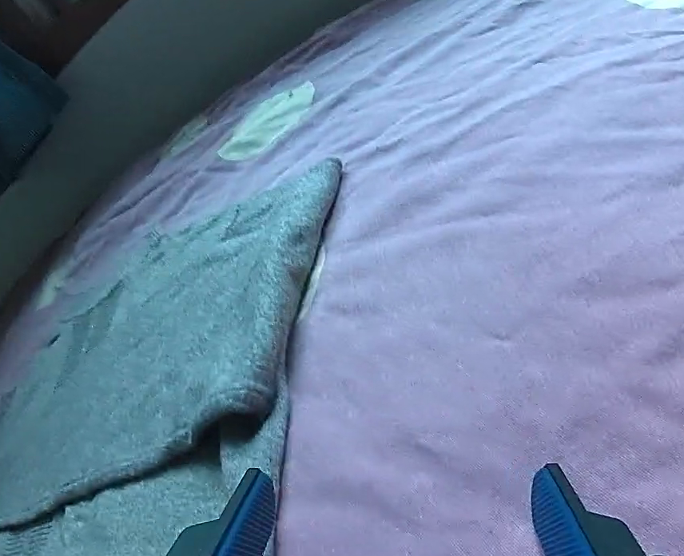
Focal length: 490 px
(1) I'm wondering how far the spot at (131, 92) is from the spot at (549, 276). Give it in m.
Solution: roughly 0.744 m
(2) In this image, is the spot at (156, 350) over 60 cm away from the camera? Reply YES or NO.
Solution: NO
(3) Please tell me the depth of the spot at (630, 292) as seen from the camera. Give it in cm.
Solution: About 12.8 cm.
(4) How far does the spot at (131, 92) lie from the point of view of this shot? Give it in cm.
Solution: It's about 69.9 cm away.
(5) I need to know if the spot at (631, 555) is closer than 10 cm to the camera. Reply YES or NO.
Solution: YES
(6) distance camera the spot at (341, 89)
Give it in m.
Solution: Somewhere near 0.397 m.
